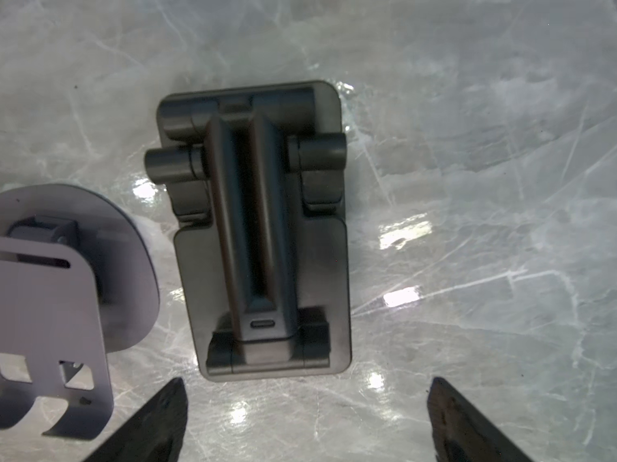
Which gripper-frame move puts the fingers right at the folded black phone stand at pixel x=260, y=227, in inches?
Head 0.7 inches left, 1.8 inches up and 1.2 inches forward.
